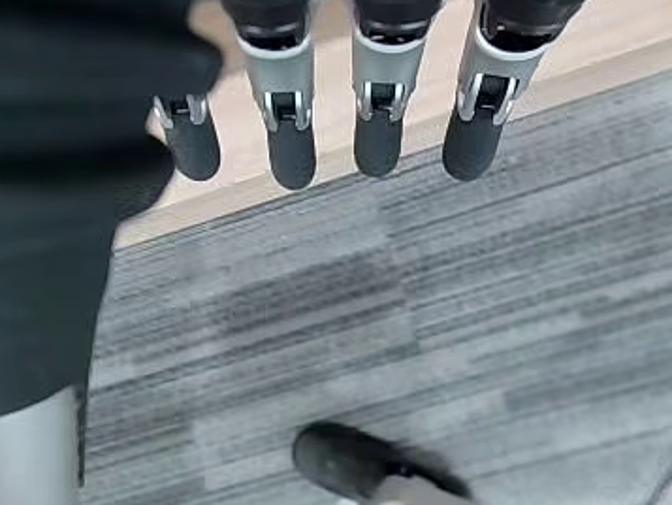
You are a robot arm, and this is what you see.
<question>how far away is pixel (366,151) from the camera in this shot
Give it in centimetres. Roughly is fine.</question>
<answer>Around 20 cm.</answer>
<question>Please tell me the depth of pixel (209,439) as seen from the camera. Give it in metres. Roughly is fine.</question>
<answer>Looks like 0.61 m.</answer>
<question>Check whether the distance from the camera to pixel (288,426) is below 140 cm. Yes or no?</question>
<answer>yes</answer>
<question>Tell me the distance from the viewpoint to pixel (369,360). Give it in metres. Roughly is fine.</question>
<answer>Depth: 0.62 m.</answer>
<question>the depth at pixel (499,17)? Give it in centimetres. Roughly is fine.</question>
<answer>Close to 12 cm.</answer>
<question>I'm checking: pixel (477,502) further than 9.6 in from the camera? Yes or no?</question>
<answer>yes</answer>
